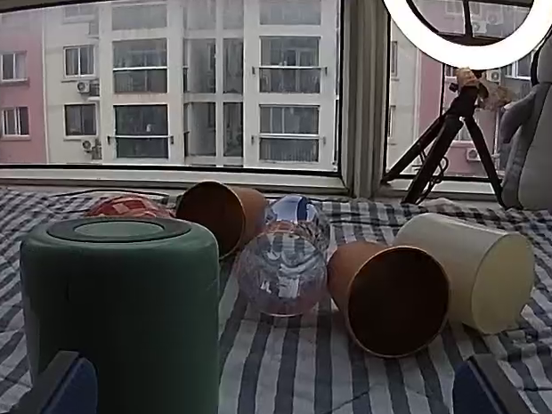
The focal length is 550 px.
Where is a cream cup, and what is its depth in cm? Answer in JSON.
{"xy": [471, 271], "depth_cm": 34.3}
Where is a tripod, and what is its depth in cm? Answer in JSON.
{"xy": [465, 103], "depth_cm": 67.6}
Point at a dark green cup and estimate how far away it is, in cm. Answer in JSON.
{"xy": [121, 361], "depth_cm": 17.3}
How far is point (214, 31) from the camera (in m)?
0.818
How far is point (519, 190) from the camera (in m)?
0.713
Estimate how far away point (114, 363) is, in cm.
17.2
